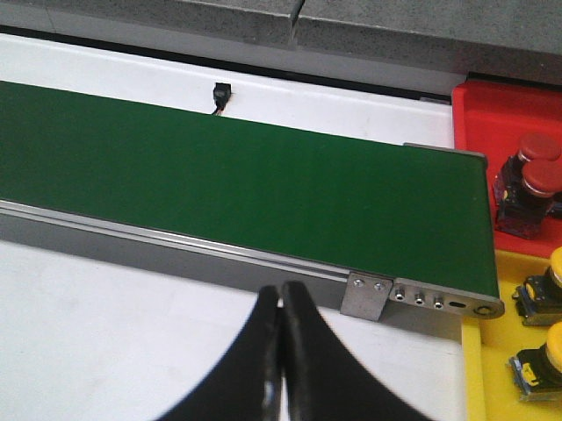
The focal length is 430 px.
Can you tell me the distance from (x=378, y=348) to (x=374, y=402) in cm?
32.1

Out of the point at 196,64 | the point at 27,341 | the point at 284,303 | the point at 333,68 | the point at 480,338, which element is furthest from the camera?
the point at 196,64

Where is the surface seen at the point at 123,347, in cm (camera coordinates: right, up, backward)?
(-12.8, -12.2, -36.0)

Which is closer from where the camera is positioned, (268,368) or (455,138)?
(268,368)

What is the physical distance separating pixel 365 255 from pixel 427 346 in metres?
0.10

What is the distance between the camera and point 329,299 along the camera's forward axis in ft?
1.23

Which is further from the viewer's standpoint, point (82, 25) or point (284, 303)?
point (82, 25)

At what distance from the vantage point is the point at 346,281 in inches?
13.38

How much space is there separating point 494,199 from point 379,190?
6.17 inches

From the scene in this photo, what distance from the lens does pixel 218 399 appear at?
6.5cm

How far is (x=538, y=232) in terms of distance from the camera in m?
0.43

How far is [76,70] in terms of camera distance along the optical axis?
60.6cm

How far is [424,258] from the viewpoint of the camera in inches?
13.27

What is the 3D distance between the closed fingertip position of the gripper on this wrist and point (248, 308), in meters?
0.28

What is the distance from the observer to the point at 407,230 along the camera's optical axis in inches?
13.95

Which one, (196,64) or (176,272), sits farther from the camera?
(196,64)

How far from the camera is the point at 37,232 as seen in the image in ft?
1.34

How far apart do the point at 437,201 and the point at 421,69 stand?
241 millimetres

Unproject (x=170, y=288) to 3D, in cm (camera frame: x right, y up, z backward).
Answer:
(-9.8, -8.1, -39.4)

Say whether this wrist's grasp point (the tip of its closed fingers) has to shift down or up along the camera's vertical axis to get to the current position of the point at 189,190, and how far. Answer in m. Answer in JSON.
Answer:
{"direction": "up", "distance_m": 0.040}

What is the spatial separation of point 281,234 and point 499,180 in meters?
0.25

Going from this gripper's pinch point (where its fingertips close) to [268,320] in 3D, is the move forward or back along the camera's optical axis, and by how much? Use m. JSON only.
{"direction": "back", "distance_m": 0.025}

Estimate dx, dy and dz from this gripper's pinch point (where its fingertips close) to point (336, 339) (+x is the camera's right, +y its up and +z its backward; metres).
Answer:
(0.008, 0.005, 0.032)

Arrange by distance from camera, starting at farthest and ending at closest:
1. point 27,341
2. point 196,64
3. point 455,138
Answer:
point 196,64, point 455,138, point 27,341

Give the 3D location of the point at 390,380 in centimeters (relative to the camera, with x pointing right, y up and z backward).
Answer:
(8.9, -14.3, -34.6)

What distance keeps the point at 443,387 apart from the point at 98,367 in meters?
0.27

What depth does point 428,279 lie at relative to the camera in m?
0.33
